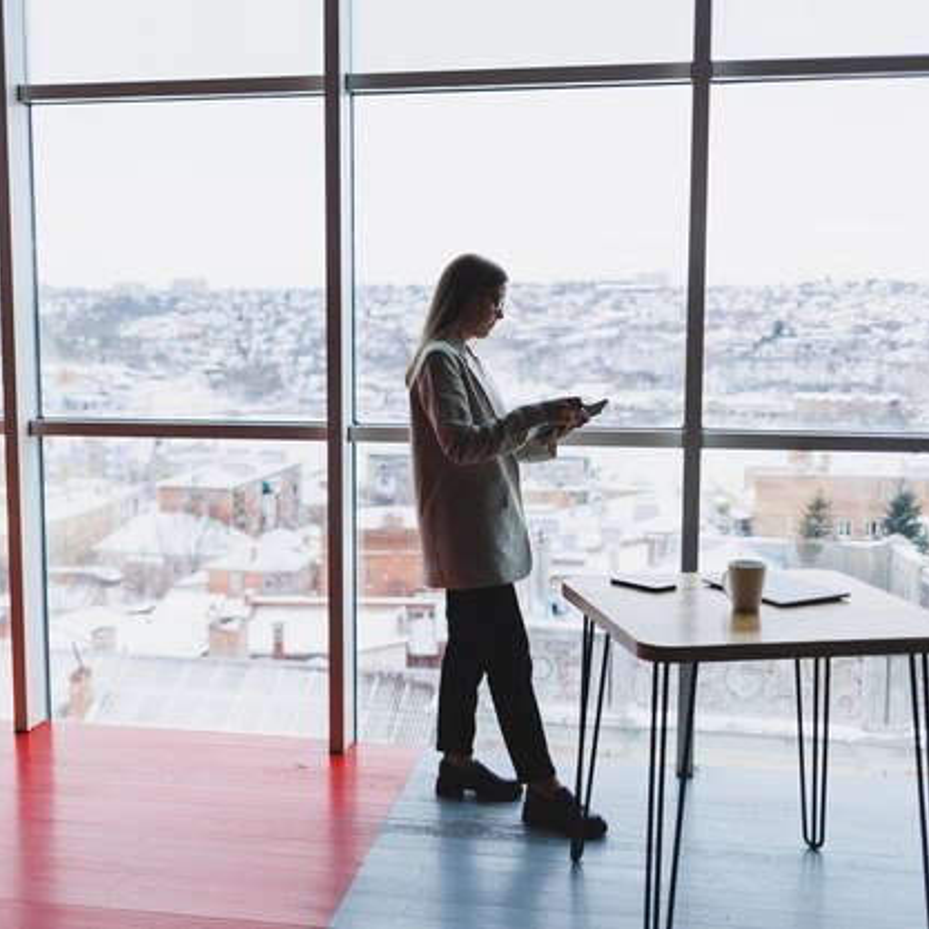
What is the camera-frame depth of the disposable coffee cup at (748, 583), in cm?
236.7
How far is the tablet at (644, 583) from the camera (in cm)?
270.1
